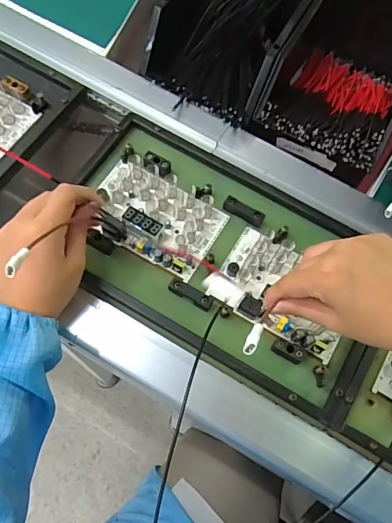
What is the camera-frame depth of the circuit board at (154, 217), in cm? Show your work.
Edge pixels: (102, 180), (208, 252)
Physical size parallel to the image plane ≈ 13.4 cm
Size in the image = √((208 − 102)² + (252 − 180)²) = 128 px
Focal length ≈ 400 px
Distance from the camera = focal length × physical size ÷ size in the image = 400 × 13.4 ÷ 128 = 41.9 cm
